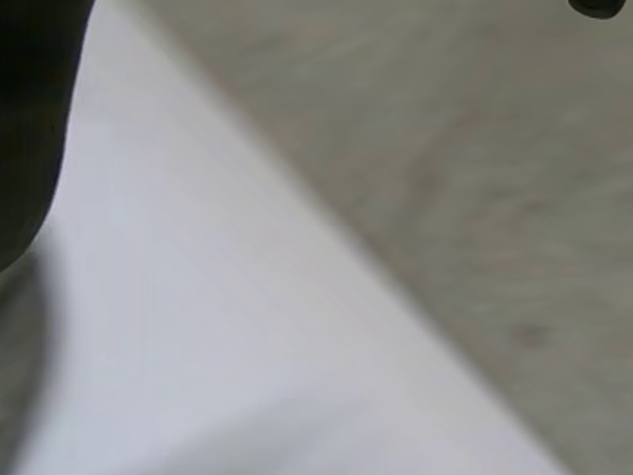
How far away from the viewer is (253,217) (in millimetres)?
765

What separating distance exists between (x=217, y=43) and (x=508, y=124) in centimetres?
36.8

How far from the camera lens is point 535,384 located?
0.673 meters

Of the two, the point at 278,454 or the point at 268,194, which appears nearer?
the point at 278,454

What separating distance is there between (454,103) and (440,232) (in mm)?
131

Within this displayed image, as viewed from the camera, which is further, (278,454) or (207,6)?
(207,6)

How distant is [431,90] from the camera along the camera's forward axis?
0.699m

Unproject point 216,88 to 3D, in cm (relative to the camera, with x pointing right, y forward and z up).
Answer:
(-11.7, 84.4, 17.7)

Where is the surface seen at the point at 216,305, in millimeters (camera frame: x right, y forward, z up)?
(-91, 670, -62)

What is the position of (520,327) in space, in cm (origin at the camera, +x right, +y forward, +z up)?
(19.8, 67.5, -8.7)

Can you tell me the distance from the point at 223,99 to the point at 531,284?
415 mm

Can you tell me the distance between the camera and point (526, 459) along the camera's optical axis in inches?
25.66

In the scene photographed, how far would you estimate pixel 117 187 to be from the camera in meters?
0.716

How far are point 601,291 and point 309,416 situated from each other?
11.26 inches

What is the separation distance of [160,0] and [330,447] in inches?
22.71

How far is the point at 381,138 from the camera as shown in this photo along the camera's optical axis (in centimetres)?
73.5

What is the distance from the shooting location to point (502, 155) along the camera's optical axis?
666 mm

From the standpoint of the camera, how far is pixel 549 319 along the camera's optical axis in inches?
25.94

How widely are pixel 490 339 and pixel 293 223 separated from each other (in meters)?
0.241

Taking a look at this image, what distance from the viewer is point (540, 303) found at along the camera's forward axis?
2.174 feet
